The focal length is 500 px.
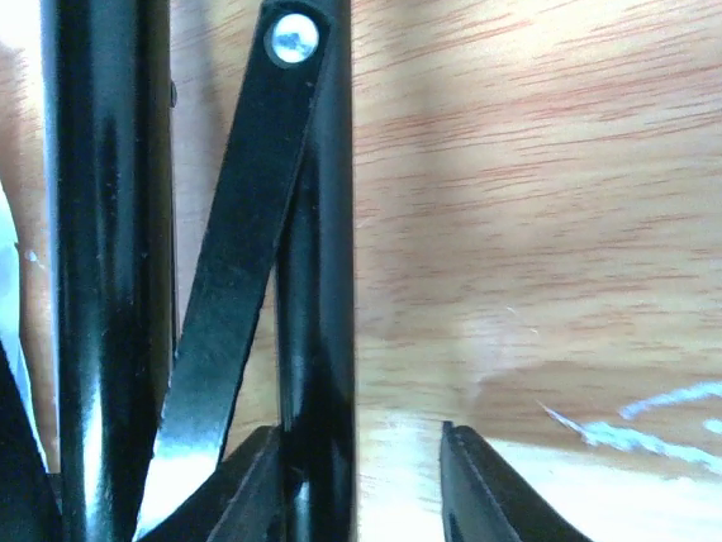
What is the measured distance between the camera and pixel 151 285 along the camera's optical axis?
8.4cm

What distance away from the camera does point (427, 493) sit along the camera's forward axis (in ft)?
0.357

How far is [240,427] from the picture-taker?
135 mm

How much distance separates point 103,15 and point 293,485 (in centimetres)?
8.1

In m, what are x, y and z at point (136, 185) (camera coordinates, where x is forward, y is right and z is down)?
(0.080, -0.036, -0.014)

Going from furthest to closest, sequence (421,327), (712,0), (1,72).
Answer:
(1,72) > (421,327) > (712,0)

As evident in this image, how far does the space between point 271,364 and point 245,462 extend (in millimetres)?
51

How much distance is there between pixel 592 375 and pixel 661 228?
0.091 ft

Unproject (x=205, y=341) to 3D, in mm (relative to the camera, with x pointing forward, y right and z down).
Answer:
(77, -24, 11)

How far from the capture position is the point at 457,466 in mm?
81

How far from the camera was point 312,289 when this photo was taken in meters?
0.080

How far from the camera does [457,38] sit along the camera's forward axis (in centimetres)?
9.0

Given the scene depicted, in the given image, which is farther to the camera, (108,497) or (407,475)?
(407,475)

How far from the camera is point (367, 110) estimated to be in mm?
101

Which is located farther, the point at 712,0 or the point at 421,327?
the point at 421,327

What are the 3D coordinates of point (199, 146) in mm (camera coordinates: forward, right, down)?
(126, -41, -31)

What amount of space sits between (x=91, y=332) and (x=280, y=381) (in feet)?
0.104

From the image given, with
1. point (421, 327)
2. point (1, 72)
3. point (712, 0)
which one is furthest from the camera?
point (1, 72)

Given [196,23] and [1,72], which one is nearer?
[196,23]

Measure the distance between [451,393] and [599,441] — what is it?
2.8 centimetres

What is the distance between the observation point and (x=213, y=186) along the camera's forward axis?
0.125 meters

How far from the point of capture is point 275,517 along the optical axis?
0.275 feet

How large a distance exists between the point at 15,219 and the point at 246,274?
14.6 cm
